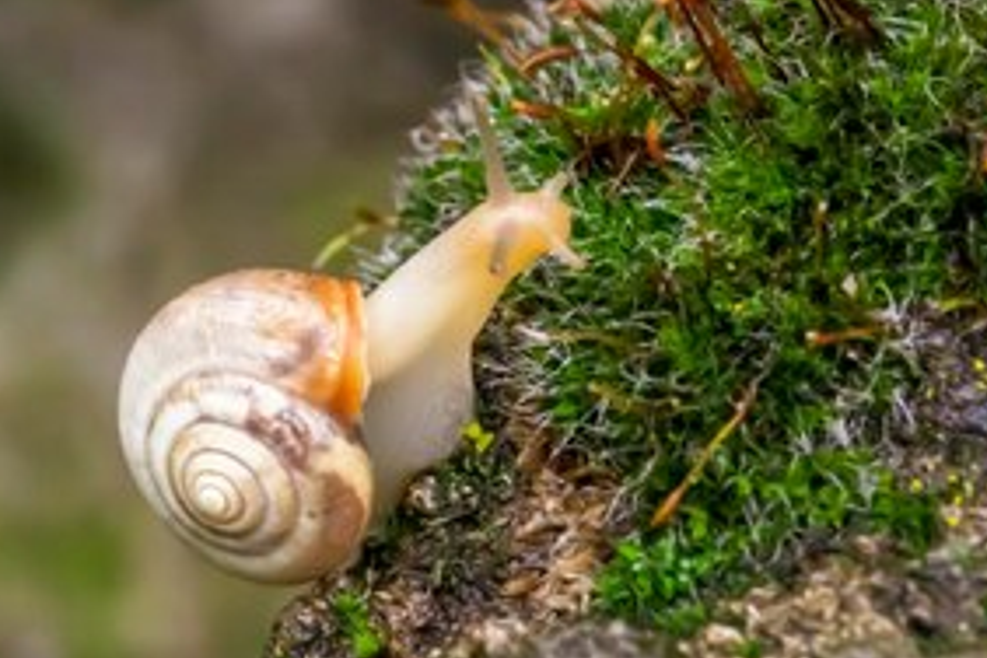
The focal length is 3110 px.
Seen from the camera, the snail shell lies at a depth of 13 cm.
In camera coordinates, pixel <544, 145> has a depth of 14 cm.
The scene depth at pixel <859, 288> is 12 cm.
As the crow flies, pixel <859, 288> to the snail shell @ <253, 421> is 3 cm.
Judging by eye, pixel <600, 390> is 13 cm from the camera.
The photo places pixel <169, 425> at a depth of 14 cm.
